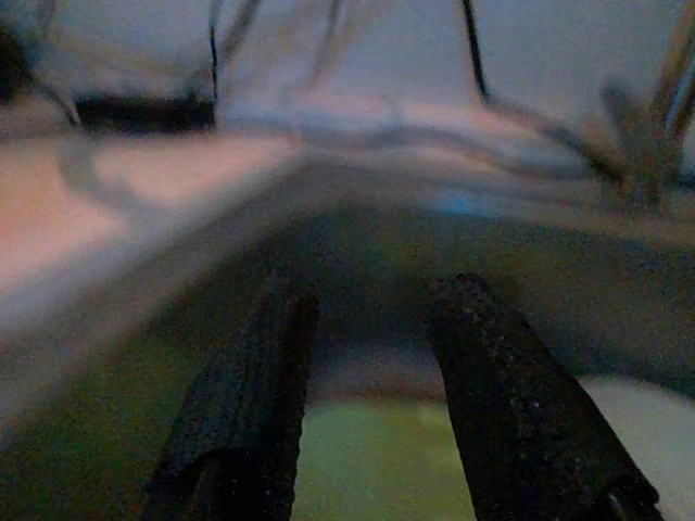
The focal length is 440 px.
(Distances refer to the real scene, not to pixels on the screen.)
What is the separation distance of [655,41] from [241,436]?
372 mm

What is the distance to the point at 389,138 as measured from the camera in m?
0.39

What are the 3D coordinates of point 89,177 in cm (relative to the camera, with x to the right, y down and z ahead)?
(-19.2, -5.9, 32.5)

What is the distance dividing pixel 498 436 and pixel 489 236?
0.27 m

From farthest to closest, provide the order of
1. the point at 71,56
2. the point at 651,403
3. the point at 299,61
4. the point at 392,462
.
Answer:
the point at 71,56 > the point at 299,61 > the point at 651,403 > the point at 392,462

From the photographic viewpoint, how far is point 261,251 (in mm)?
258

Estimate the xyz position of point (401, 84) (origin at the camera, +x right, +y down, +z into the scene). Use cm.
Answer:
(4.7, -14.9, 37.8)

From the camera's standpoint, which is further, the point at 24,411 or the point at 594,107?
the point at 594,107

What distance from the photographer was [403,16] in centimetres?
34.9

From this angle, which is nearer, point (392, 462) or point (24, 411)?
point (24, 411)

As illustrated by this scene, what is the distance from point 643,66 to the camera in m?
0.31

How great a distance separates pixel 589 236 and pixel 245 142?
11.57 inches

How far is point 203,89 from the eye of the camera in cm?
43.2

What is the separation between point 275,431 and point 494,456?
33 mm

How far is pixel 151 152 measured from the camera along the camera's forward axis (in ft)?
1.24

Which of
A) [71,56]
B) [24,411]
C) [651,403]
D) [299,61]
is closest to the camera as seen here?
[24,411]

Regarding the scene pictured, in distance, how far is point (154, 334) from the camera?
0.625 ft

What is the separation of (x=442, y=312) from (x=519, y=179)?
283 mm

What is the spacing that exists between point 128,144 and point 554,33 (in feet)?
1.19

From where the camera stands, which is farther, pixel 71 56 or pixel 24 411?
pixel 71 56

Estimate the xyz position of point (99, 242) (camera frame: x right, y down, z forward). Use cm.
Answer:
(-13.6, -0.7, 23.9)

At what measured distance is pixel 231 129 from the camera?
431mm

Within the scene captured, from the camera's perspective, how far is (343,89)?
0.40 metres
